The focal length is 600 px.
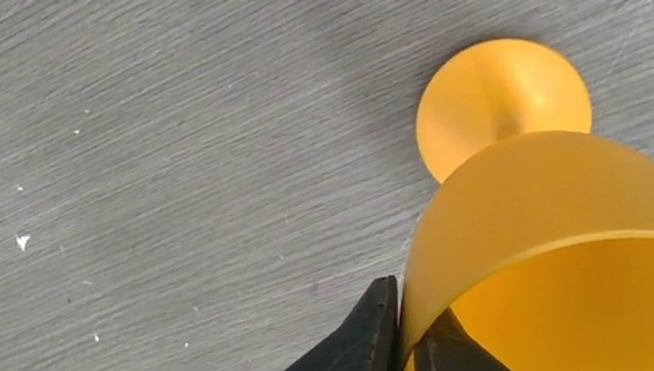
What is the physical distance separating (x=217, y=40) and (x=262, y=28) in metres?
0.02

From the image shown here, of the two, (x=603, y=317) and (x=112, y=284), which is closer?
(x=603, y=317)

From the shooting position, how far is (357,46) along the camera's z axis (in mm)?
263

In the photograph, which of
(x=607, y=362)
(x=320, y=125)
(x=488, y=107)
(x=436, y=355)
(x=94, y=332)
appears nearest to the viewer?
(x=436, y=355)

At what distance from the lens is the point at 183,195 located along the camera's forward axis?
301 mm

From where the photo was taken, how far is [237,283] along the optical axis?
309 millimetres

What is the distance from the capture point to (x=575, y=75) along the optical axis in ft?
0.80

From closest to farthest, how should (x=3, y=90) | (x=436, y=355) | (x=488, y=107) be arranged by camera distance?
1. (x=436, y=355)
2. (x=488, y=107)
3. (x=3, y=90)

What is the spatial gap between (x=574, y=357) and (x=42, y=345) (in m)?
0.29

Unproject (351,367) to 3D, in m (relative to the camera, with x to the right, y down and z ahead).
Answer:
(0.004, 0.027, 0.086)

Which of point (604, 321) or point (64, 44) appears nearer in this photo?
point (604, 321)

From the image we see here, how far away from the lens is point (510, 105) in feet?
0.83

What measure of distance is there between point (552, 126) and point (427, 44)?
0.06 meters

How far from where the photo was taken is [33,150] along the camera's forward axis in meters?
0.31

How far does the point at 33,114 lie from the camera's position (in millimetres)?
303

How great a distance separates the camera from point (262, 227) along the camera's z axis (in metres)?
0.30

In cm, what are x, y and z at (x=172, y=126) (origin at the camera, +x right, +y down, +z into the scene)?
(-7.0, -2.6, 29.1)

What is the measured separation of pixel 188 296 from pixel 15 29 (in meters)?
0.14

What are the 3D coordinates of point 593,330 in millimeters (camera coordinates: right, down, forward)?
(74, 40, 156)

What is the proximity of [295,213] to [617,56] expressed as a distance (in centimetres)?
16.1

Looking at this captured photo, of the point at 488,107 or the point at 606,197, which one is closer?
the point at 606,197

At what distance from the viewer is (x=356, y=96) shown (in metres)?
0.27

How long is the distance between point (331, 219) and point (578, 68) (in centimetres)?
13.1
